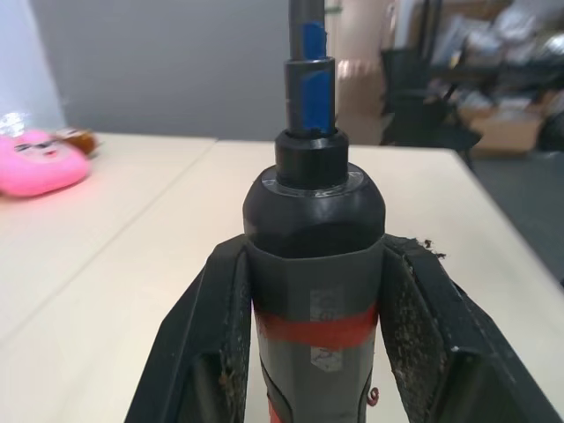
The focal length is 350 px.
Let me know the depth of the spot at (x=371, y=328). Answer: The camera is 8.4 cm from the spot at (x=371, y=328).
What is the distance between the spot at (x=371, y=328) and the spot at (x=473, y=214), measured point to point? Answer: approx 35.3 cm
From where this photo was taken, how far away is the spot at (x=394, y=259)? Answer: It's roughly 7.7 cm from the lens.
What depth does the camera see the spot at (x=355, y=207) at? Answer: Around 7.2 cm.
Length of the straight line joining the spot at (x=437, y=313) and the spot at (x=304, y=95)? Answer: approx 4.8 cm
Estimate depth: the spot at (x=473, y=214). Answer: The camera is 38.2 cm from the spot at (x=473, y=214).
